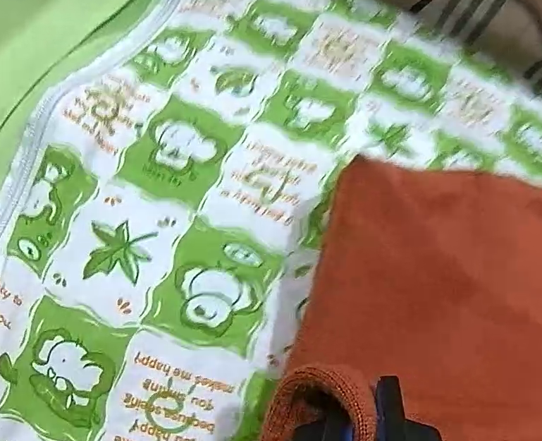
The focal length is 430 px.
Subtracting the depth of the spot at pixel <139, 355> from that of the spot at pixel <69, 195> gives 2.1 centimetres.
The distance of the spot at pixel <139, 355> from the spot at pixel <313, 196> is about 9.5 centimetres.
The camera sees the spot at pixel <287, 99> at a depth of 20.7 centimetres.
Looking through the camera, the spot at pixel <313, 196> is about 18.4 centimetres away.
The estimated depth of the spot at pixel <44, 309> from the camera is 14.3 centimetres.
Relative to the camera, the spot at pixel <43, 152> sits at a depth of 16.9 centimetres.
